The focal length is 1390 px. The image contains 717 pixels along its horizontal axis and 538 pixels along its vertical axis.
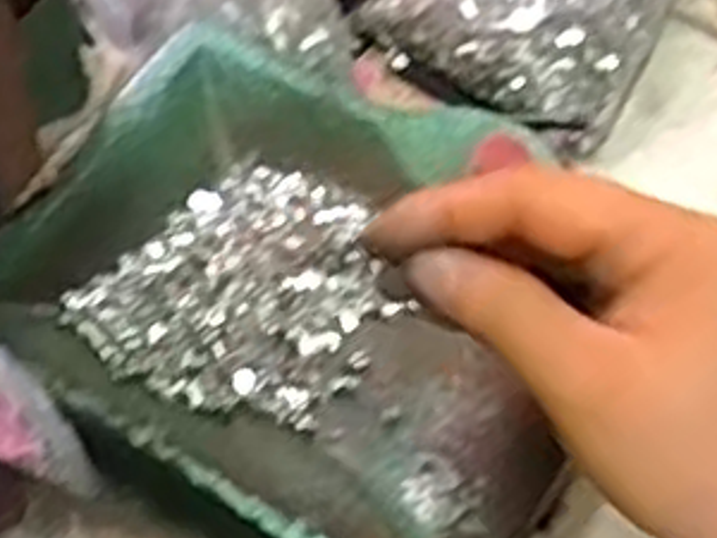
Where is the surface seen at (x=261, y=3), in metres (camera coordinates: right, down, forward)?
(-0.040, -0.109, 0.577)

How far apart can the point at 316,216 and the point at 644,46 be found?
0.695 ft

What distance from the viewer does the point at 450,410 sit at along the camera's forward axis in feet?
1.44

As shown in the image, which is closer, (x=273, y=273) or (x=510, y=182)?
(x=510, y=182)

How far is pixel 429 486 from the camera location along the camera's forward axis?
417mm

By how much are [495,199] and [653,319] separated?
0.05 meters

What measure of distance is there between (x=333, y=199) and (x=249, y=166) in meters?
0.04

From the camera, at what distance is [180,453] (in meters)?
0.41

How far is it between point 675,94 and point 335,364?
25.2cm

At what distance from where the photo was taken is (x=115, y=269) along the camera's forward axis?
0.46 m

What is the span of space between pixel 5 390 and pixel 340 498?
104mm

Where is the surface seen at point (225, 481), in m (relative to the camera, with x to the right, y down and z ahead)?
(-0.039, 0.062, 0.405)

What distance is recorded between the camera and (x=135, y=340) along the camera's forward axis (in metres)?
0.44

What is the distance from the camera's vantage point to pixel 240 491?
1.328 feet

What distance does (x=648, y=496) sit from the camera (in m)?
0.34

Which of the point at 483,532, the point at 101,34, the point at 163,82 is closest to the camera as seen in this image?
the point at 483,532

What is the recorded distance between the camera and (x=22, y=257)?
1.491 ft

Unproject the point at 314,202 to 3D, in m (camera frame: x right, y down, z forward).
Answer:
(-0.015, -0.023, 0.480)

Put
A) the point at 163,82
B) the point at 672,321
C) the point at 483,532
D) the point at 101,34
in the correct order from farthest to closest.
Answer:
1. the point at 101,34
2. the point at 163,82
3. the point at 483,532
4. the point at 672,321

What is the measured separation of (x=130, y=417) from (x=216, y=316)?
48 millimetres

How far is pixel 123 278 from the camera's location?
1.506 ft

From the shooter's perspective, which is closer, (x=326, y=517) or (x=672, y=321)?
(x=672, y=321)

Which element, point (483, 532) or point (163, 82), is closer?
point (483, 532)
